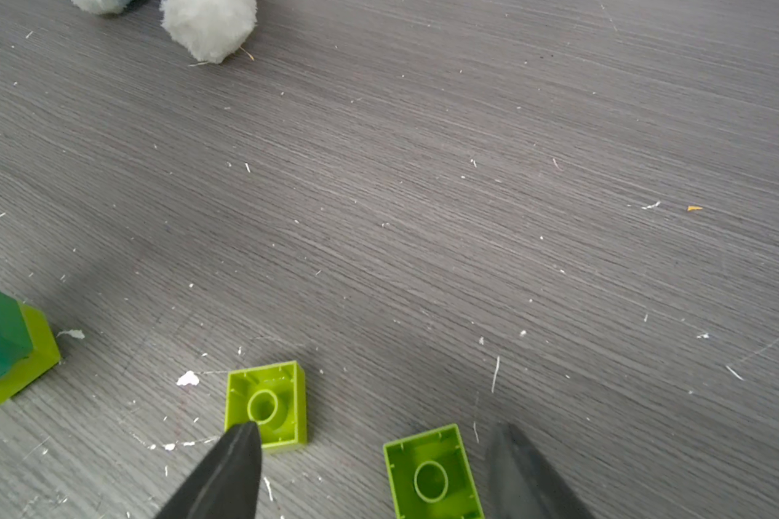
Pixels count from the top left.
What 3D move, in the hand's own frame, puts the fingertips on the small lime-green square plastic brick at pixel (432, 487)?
0.02 m right; 0.07 m down; 0.04 m forward
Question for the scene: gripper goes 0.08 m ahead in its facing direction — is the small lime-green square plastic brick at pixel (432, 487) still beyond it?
no
